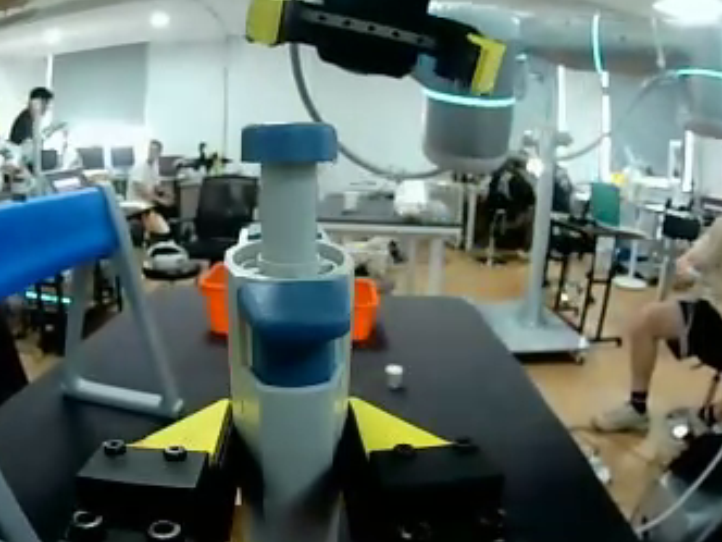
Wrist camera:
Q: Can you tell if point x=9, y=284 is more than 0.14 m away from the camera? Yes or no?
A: yes
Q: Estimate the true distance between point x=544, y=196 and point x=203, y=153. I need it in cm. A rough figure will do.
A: Around 348 cm, point to point.
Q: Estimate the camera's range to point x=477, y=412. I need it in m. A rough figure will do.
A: The depth is 0.56 m.
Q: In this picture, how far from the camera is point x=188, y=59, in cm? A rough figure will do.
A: Estimated at 507 cm.
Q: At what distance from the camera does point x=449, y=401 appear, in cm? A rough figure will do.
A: 58 cm or so.
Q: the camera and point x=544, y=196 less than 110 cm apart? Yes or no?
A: no
